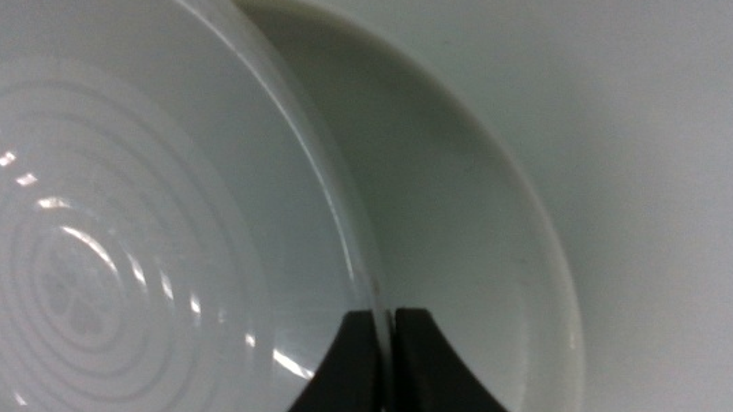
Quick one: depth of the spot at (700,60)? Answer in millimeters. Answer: around 149 millimeters
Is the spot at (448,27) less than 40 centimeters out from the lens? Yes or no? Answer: yes
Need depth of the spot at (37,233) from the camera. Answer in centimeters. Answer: around 17.3 centimeters
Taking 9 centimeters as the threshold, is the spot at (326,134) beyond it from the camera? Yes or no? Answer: yes
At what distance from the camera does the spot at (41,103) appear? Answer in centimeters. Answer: around 16.3 centimeters
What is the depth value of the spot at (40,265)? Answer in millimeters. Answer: around 176 millimeters
